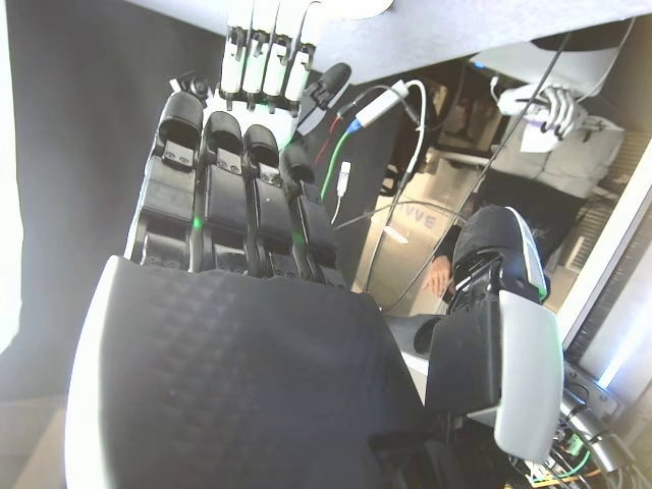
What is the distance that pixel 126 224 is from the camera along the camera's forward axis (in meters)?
0.80

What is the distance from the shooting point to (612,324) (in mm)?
409

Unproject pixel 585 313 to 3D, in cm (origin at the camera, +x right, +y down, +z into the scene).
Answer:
(33.1, 5.9, 44.0)

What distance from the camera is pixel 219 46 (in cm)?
69.7

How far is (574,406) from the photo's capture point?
327 millimetres

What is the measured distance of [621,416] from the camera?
373 mm

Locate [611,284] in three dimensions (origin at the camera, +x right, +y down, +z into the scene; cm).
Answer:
(34.8, 2.0, 41.6)

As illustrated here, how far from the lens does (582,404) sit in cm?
32.7

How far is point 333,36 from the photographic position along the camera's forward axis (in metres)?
0.48

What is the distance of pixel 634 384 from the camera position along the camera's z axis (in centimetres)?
37.6

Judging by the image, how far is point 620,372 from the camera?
0.39 m
